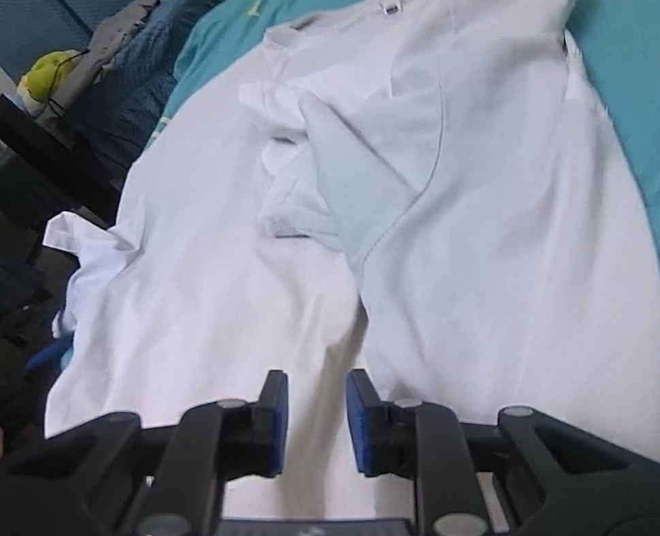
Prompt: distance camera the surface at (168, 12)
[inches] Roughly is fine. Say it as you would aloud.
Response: thirty-five inches

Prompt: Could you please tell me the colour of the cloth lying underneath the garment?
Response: The cloth underneath is teal.

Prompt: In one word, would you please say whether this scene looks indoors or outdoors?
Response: Indoors

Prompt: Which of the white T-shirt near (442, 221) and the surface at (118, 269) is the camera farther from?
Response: the surface at (118, 269)

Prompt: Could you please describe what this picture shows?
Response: A white garment with a bunched-up sleeve lies spread out on a teal cloth, with the two dark jaws of a gripper in front of it and some clutter at the left.

